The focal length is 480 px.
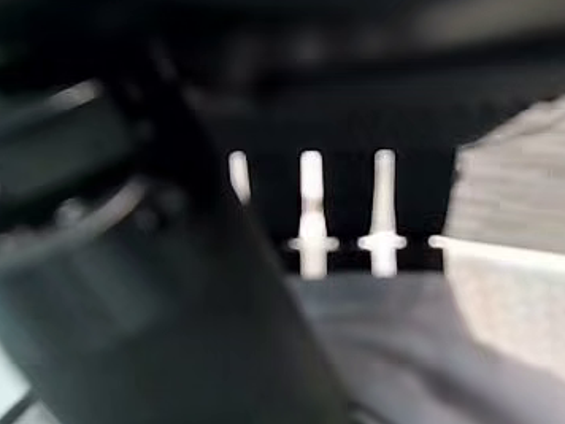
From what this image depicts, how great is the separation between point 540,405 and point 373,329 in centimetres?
3.6

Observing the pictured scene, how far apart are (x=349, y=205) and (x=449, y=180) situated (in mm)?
28

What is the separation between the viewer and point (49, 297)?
2.19 inches

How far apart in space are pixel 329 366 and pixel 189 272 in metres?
0.030

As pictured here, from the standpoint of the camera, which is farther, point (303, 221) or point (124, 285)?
point (303, 221)

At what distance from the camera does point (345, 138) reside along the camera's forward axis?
8.4 centimetres

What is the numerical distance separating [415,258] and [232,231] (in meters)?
0.076

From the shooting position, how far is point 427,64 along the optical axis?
6.0cm

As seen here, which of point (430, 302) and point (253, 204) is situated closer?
point (430, 302)

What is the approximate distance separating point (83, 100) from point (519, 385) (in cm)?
8.8

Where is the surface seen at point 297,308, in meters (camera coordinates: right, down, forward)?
(0.002, 0.015, 0.071)

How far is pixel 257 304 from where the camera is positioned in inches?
2.51

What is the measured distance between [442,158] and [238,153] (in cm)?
5.3

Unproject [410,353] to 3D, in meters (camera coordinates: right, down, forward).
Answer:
(0.026, 0.029, 0.093)

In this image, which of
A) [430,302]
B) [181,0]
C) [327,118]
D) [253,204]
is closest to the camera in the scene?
[181,0]

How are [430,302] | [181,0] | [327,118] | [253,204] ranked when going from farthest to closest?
[253,204] > [430,302] > [327,118] > [181,0]

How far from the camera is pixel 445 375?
8.9 centimetres

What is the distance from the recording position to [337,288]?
0.358 ft

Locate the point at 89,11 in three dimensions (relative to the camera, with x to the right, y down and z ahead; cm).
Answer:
(-2.0, -2.1, 5.5)

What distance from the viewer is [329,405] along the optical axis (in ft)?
0.234

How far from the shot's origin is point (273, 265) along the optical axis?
6.8 centimetres

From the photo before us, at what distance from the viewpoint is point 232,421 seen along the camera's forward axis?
0.207 feet

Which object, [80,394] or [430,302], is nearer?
[80,394]
